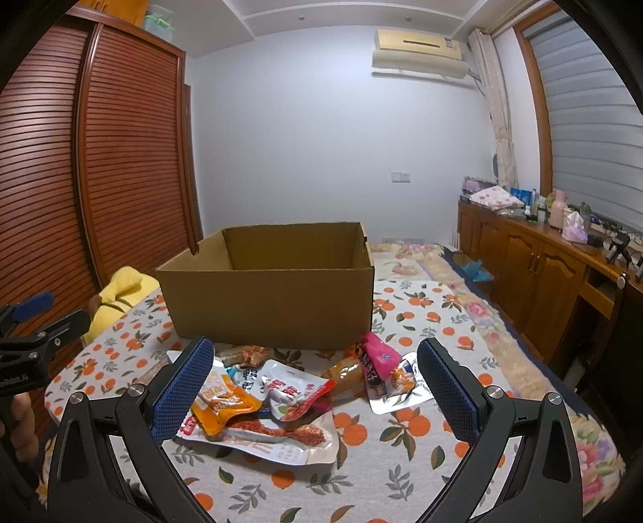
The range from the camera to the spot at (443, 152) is 1.9 m.
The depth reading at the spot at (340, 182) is 2.1 m.
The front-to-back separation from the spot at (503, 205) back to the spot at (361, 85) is 0.4 m.
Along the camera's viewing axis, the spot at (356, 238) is 0.5 m out.
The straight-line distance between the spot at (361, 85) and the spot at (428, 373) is 2.3 m.
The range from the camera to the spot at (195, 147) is 2.1 m.
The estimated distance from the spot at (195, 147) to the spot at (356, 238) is 2.3 m.
